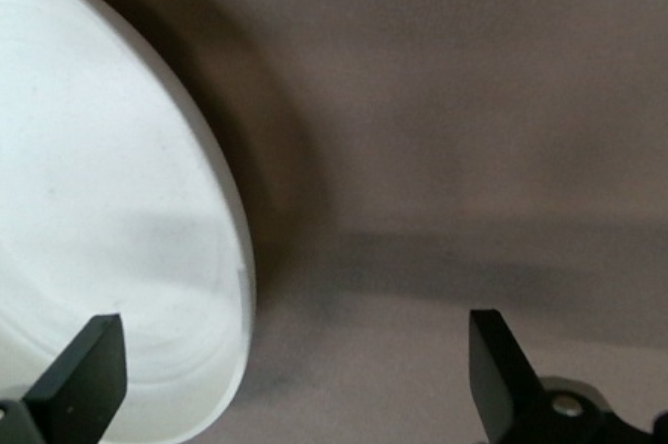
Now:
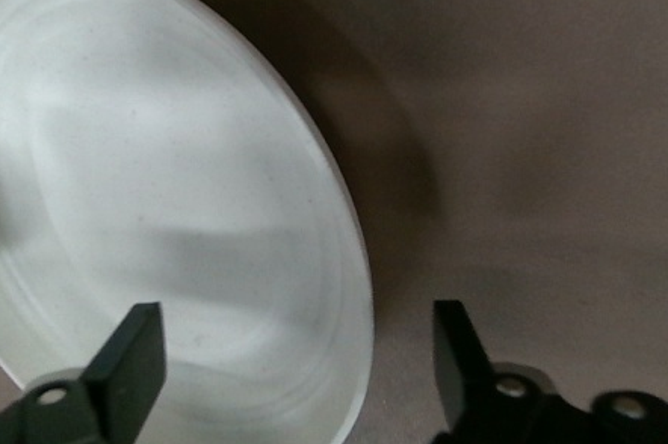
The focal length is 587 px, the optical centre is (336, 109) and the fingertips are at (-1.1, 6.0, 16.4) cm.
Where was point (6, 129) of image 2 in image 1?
out of view
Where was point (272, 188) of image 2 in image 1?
[165, 156]
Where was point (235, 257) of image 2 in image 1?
[139, 224]
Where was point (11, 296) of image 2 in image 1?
out of view
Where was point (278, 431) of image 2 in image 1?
[192, 385]
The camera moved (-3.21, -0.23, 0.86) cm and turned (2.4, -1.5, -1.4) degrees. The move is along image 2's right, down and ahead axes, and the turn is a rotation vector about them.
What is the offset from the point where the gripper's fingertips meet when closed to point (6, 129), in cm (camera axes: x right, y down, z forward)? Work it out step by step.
In image 1: out of view, so can't triangulate
Depth ≈ 23.0 cm
Right of the camera = (x - centre x) × depth / focal length = (6 - 336) × 23.0 / 587 = -12.9 cm
Down from the camera = (y - centre y) × depth / focal length = (129 - 109) × 23.0 / 587 = 0.8 cm
From the fingertips = (right, down, depth) - fingertips = (-12.9, 0.8, 23.0) - (-1.1, 6.0, 16.4) = (-11.8, -5.2, 6.6) cm
Is that point where the fingertips would close? no
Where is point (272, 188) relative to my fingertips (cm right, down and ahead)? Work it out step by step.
In image 1: (165, 156)
Lens distortion: small
With the camera's turn undone = (165, 156) rotated by (-2.4, 1.5, 1.4) degrees = (180, 176)
Disparity in x = 180 - 272 = -92 px
Pixels from centre = 180 - 336 = -156 px
Depth = (focal length × move right - pixels from centre × move ahead) / disparity = (587 × (-3.21) - (-156) × 0.86) / (-92) = (-1884.27 - (-134.16)) / (-92) = -1750.11 / (-92) = 19.0 cm
Right of the camera = (x - centre x) × depth / focal length = (272 - 336) × 19.0 / 587 = -2.1 cm
Down from the camera = (y - centre y) × depth / focal length = (188 - 109) × 19.0 / 587 = 2.6 cm
From the fingertips = (right, down, depth) - fingertips = (-2.1, 2.6, 19.0) - (-1.1, 6.0, 16.4) = (-1.0, -3.4, 2.6) cm
Is that point where the fingertips would close? no
